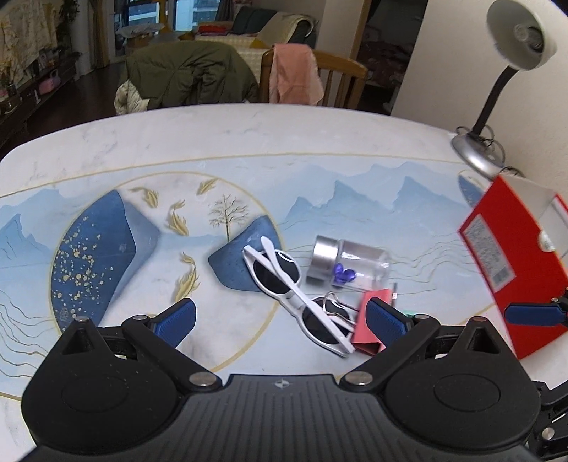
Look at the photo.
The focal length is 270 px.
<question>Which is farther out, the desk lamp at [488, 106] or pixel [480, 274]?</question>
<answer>The desk lamp at [488, 106].</answer>
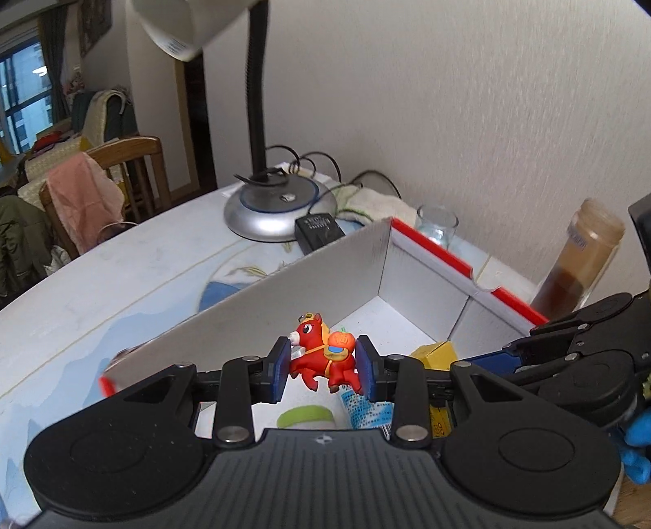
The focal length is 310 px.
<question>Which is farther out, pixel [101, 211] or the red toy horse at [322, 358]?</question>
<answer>Pixel [101, 211].</answer>
